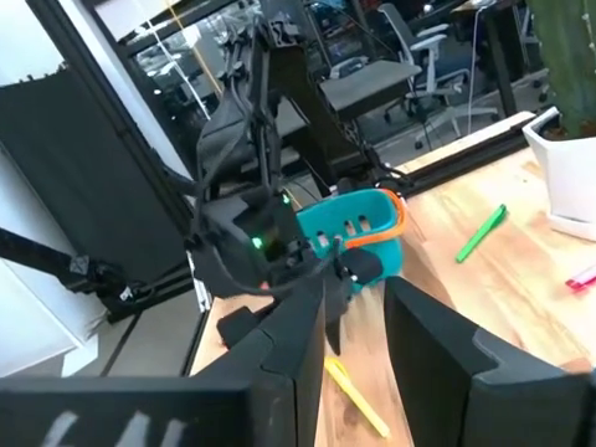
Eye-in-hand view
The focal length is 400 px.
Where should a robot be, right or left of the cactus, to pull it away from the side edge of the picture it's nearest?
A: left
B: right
A
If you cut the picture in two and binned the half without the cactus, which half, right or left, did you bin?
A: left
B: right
A
